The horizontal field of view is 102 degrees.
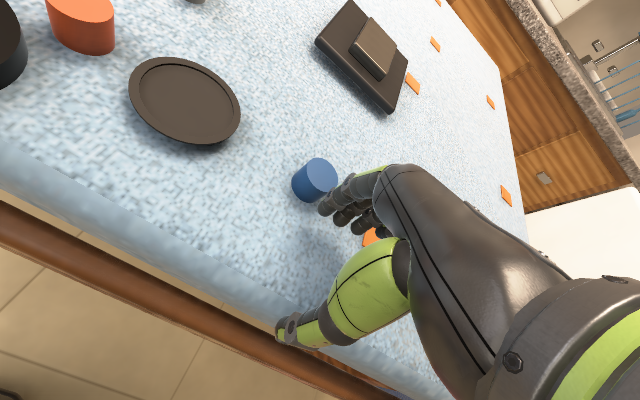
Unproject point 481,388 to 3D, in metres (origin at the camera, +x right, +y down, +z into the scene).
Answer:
(0.037, 0.043, 0.061)

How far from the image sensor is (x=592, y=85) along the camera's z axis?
1.65m

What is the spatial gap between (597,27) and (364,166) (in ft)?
10.31

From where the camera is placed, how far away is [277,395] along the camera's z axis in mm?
864

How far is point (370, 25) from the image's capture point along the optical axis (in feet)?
1.23

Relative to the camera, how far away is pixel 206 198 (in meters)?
0.20

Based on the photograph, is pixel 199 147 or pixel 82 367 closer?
pixel 199 147

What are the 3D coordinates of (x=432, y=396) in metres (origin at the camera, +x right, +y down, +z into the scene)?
(0.115, 0.201, 0.269)

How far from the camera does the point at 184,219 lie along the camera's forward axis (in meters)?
0.18

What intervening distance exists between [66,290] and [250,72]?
0.80 metres

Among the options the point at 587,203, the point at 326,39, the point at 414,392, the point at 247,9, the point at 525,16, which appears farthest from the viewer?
the point at 525,16

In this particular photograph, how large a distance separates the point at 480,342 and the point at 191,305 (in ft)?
0.79

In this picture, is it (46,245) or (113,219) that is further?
(46,245)

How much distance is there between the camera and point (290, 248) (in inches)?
8.71

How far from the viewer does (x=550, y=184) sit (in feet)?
6.33

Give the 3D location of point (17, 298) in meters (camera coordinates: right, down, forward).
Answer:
(-0.720, 0.235, 0.626)

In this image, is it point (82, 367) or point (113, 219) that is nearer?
point (113, 219)

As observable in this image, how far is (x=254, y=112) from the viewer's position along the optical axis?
252 mm

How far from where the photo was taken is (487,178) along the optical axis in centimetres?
52.8

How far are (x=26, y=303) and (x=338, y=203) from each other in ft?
2.87

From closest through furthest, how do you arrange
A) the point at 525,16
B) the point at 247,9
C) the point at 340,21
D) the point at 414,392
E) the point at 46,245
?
the point at 46,245 < the point at 414,392 < the point at 247,9 < the point at 340,21 < the point at 525,16

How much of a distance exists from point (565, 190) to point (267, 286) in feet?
8.29

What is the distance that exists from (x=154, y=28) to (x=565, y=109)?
210.4cm
